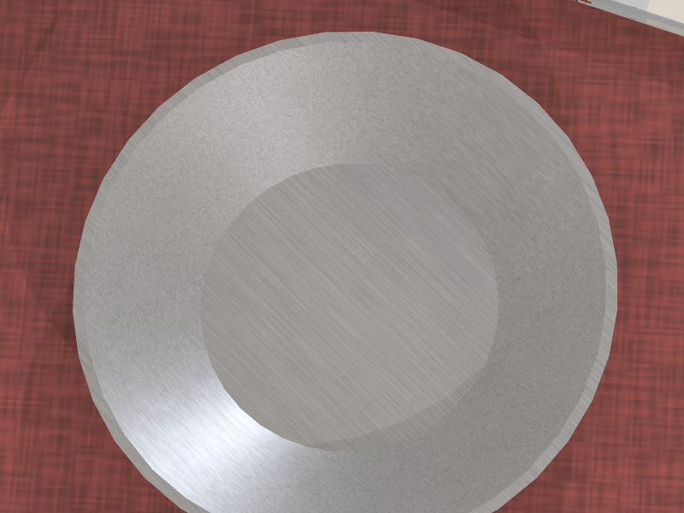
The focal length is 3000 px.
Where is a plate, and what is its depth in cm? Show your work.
Pixel: (345, 284)
Edge pixels: (74, 272), (616, 272)
Apparent span = 616 − 74 = 542 px
True span ≈ 14.3 cm
Depth = focal length × true span / apparent span = 3000 × 14.3 / 542 = 79.2 cm
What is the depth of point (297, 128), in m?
0.817
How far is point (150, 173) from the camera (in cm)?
80.9
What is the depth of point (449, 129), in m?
0.810
